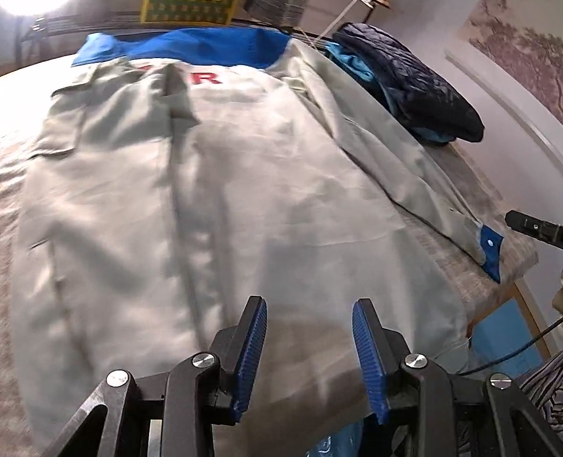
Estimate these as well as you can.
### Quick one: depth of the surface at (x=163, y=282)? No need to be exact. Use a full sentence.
In camera coordinates, the surface at (x=163, y=282) has a depth of 0.18 m.

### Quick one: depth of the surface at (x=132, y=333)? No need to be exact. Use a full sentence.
In camera coordinates, the surface at (x=132, y=333) has a depth of 0.16 m.

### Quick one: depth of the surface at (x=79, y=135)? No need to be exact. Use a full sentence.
In camera coordinates, the surface at (x=79, y=135) has a depth of 0.23 m.

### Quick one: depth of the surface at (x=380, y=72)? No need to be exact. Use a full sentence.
In camera coordinates, the surface at (x=380, y=72) has a depth of 0.44 m.

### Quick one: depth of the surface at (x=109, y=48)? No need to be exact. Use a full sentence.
In camera coordinates, the surface at (x=109, y=48) has a depth of 0.28 m.

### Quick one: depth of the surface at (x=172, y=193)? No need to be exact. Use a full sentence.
In camera coordinates, the surface at (x=172, y=193) has a depth of 0.21 m.

